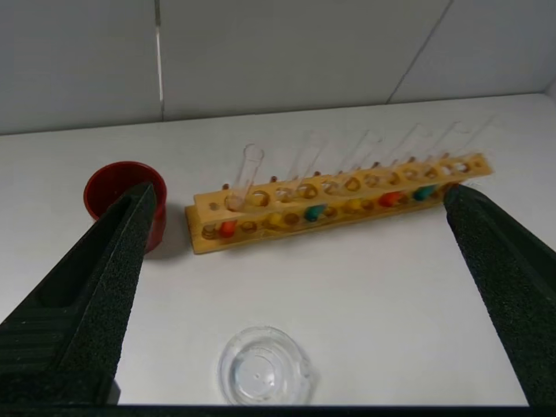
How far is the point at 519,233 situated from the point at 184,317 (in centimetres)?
38.8

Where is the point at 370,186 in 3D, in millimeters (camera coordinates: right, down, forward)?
(117, -28, 476)

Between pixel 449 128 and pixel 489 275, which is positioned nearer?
pixel 489 275

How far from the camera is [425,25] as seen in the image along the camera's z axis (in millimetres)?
547

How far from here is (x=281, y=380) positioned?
40.9cm

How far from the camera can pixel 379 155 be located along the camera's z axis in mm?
620

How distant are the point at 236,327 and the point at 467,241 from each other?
358 mm

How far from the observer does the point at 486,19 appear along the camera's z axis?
1.873ft

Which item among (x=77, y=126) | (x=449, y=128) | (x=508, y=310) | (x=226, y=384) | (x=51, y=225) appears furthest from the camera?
(x=449, y=128)

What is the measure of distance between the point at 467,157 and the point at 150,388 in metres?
0.502

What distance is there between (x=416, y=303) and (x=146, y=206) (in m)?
0.457

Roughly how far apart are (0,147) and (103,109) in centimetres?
14.2

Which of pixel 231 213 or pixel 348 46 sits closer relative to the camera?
pixel 231 213

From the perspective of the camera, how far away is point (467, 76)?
27.21 inches

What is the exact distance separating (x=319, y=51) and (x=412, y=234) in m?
0.297

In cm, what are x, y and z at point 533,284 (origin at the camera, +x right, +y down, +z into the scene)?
(5.6, 1.7, 8.3)

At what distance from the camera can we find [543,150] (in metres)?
0.718

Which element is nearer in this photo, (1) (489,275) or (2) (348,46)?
(1) (489,275)

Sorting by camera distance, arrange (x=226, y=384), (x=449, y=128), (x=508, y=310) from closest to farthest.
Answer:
(x=508, y=310) < (x=226, y=384) < (x=449, y=128)

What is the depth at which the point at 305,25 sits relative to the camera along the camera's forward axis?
1.599 feet

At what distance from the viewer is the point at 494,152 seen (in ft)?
2.256

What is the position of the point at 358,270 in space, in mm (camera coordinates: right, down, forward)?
(108, 82, 503)

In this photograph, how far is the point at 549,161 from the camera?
704mm
